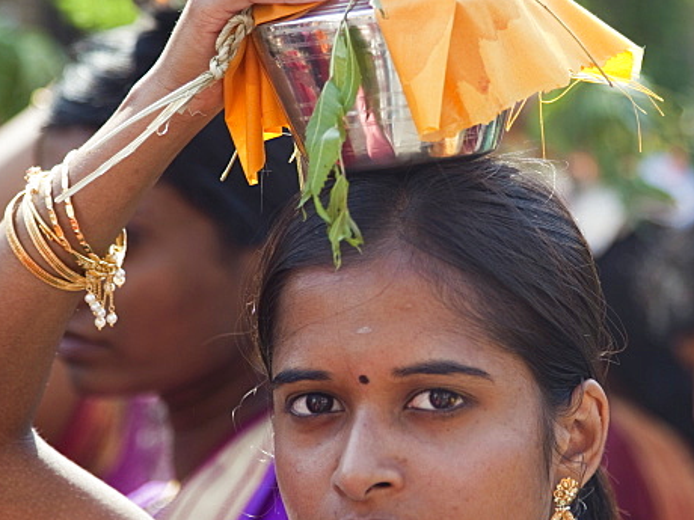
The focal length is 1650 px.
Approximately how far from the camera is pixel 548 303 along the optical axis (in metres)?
1.77

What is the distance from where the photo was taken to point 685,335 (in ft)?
12.4

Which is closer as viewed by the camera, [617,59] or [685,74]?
[617,59]

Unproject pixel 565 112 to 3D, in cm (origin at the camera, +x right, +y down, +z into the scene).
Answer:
(55, -38, 416)

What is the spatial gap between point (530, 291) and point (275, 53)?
0.37 m

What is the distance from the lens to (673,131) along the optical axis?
447 centimetres

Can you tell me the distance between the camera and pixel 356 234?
167 cm

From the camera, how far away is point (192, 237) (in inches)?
95.2

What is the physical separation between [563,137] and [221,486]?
2.07 metres

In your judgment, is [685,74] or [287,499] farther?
[685,74]

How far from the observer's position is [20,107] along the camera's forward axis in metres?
4.90

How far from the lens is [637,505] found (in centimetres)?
384

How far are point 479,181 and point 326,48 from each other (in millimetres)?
275

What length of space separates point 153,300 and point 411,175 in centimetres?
71

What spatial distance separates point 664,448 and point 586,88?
94cm

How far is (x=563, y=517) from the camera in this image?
1.77m

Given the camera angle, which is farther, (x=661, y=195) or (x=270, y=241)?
(x=661, y=195)

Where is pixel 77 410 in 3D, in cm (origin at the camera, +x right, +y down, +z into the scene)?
(-58, 33, 365)

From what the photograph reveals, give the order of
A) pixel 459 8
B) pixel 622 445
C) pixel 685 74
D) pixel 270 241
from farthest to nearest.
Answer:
1. pixel 685 74
2. pixel 622 445
3. pixel 270 241
4. pixel 459 8

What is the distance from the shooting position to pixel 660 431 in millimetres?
4009

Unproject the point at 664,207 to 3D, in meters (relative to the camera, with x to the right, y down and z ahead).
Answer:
(0.88, -0.15, 4.51)

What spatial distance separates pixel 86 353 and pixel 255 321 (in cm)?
59

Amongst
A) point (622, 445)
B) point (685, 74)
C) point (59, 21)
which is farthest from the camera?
point (59, 21)
